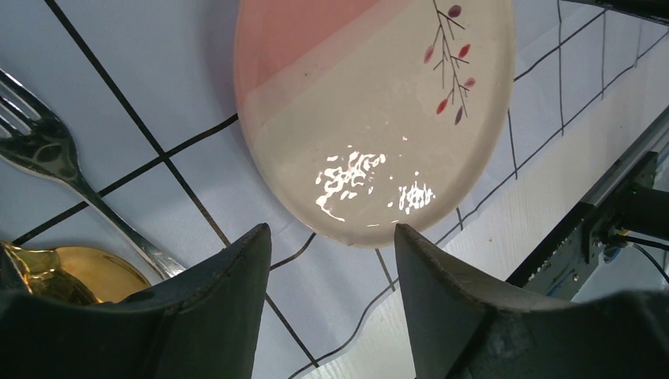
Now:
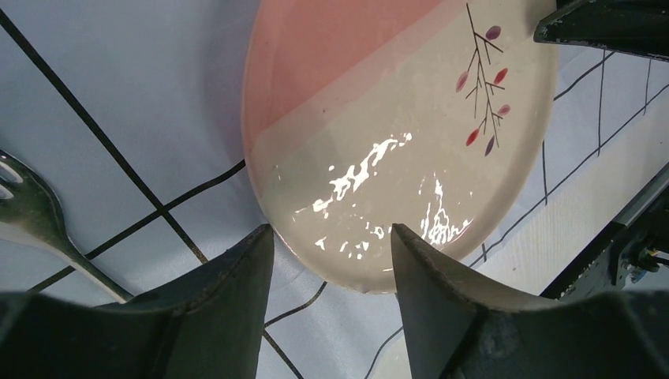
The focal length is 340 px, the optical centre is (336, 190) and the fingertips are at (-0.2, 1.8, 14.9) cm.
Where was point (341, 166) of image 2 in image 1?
[322, 128]
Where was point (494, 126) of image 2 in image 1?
[461, 97]
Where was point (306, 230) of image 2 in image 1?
[294, 183]
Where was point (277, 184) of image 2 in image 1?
[266, 140]
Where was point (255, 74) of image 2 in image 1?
[245, 36]
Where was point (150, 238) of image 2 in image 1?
[153, 182]
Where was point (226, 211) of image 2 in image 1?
[221, 161]
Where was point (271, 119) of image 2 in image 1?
[260, 79]
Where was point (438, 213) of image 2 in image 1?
[414, 177]
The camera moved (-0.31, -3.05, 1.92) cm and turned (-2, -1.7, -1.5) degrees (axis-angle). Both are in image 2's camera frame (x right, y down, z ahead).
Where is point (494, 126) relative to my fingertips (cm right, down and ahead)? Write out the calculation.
Same point in image 1: (461, 97)
Lens distortion: small
Without the rotation = (461, 97) rotated by (2, 1.7, 1.5) degrees = (477, 86)
Disparity in y = 86 - 126 = -40 px
Pixels from centre = 86 - 190 = -104 px
Depth = (focal length * move down - pixels from centre * move ahead) / disparity = (340 * (-3.05) - (-104) * 1.92) / (-40) = (-1037 - (-199.68)) / (-40) = -837.32 / (-40) = 20.9 cm
Right of the camera = (x - centre x) * depth / focal length = (494 - 336) * 20.9 / 340 = 9.7 cm
Down from the camera = (y - centre y) * depth / focal length = (126 - 190) * 20.9 / 340 = -3.9 cm
Offset = (right, down, depth) - fingertips = (9.7, -3.9, 20.9) - (-0.2, 1.8, 14.9) = (9.9, -5.7, 6.0) cm
Would the fingertips close on that exact spot? no
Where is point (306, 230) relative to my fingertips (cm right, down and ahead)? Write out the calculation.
Same point in image 1: (294, 183)
Lens distortion: small
Without the rotation = (294, 183) rotated by (2, 1.7, 1.5) degrees = (305, 170)
Disparity in y = 170 - 230 = -60 px
Pixels from centre = 170 - 190 = -20 px
Depth = (focal length * move down - pixels from centre * move ahead) / disparity = (340 * (-3.05) - (-20) * 1.92) / (-60) = (-1037 - (-38.4)) / (-60) = -998.6 / (-60) = 16.6 cm
Right of the camera = (x - centre x) * depth / focal length = (306 - 336) * 16.6 / 340 = -1.5 cm
Down from the camera = (y - centre y) * depth / focal length = (230 - 190) * 16.6 / 340 = 2.0 cm
Offset = (right, down, depth) - fingertips = (-1.5, 2.0, 16.6) - (-0.2, 1.8, 14.9) = (-1.3, 0.2, 1.7) cm
Would the fingertips close on that exact spot? maybe
